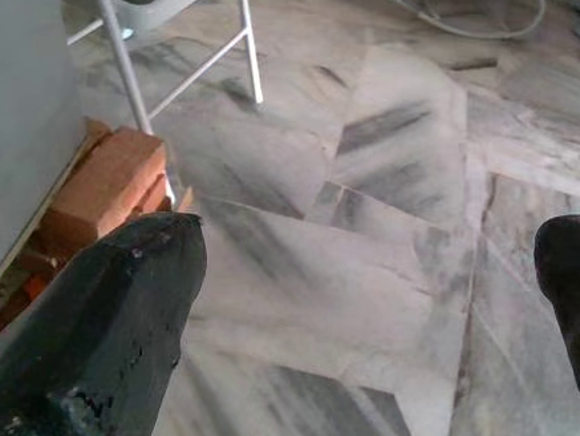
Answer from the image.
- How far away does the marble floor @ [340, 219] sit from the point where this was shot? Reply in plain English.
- The distance from the camera to the marble floor @ [340, 219] comes out to 43.6 inches.
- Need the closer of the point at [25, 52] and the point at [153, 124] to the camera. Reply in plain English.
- Between the point at [25, 52] and the point at [153, 124], the one closer to the camera is the point at [25, 52].
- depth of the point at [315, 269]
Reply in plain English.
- The point at [315, 269] is at a depth of 40.0 inches.
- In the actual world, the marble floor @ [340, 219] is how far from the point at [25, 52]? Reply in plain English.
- The segment joining the marble floor @ [340, 219] and the point at [25, 52] has a length of 25.8 inches.
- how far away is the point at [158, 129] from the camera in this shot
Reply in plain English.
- The point at [158, 129] sits 47.8 inches from the camera.
